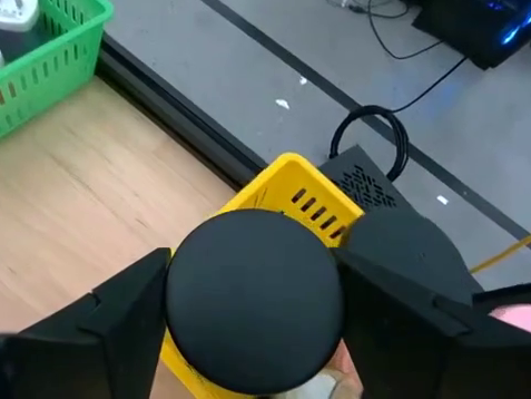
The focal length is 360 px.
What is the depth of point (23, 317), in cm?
18.0
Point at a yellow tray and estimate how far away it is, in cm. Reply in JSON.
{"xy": [302, 204], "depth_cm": 19.4}
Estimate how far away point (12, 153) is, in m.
0.214
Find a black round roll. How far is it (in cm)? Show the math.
Position in the image: (255, 284)
Edges: (166, 302), (342, 302)
Apparent span = 342 - 166 = 176 px
Actual span ≈ 4.1 cm
Distance = focal length · actual span / apparent span = 360 · 4.1 / 176 = 8.4 cm
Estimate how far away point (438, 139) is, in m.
1.418
